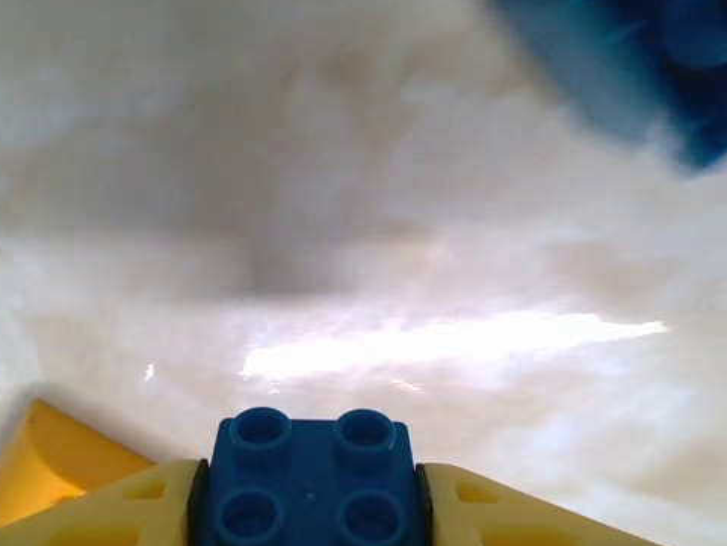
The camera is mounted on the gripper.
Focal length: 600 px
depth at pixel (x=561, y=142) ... 4.9 in.
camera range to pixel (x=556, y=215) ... 5.2 in.
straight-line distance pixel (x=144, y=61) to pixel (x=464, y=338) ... 3.6 in.
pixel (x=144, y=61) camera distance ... 4.4 in.
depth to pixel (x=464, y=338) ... 5.6 in.
